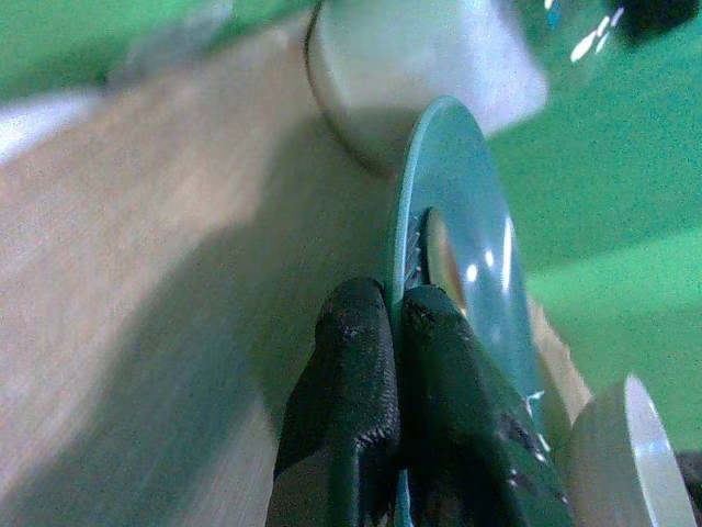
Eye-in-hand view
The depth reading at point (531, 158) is thirty-four centimetres.
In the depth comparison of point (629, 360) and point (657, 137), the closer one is point (657, 137).
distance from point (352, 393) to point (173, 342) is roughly nine centimetres
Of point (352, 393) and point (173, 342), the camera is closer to point (352, 393).
